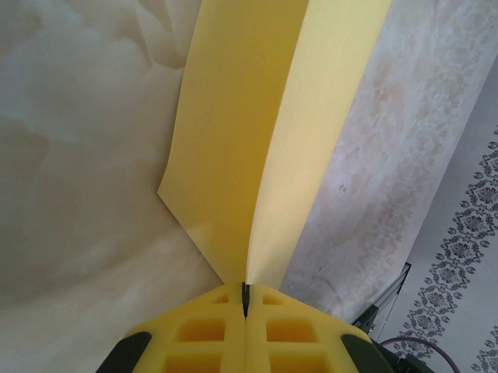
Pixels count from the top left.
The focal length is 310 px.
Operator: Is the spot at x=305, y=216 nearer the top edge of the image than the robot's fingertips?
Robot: Yes.
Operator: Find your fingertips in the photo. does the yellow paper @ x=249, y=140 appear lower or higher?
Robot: Higher.
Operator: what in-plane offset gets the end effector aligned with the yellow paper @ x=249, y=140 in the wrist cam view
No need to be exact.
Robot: Right: 0 cm; up: 5 cm.
